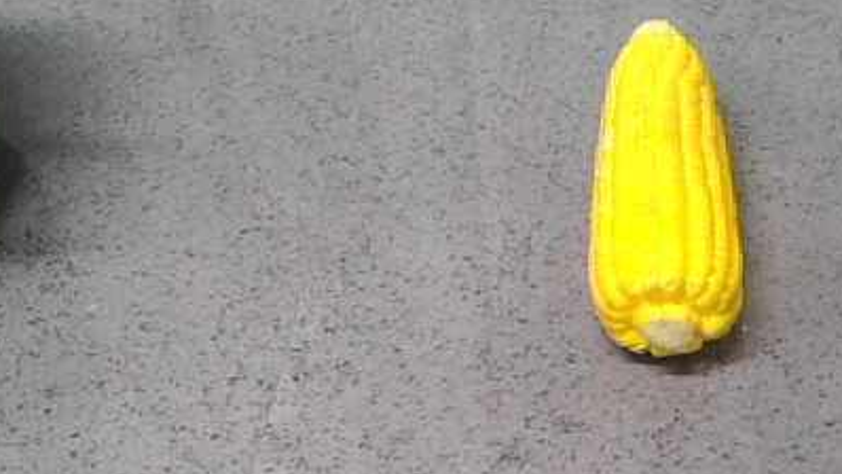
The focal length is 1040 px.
A grasp on the corn requires a jaw opening of about 48 millimetres.
The estimated depth of the corn from the camera is 340 millimetres.
